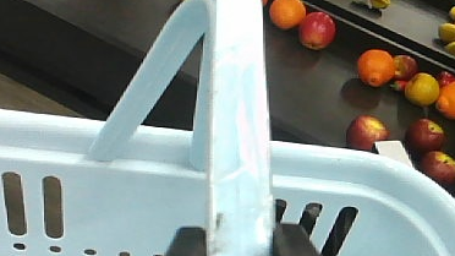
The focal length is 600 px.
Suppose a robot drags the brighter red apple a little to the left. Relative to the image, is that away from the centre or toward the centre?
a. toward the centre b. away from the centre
a.

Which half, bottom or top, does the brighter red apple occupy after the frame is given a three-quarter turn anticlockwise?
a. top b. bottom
b.

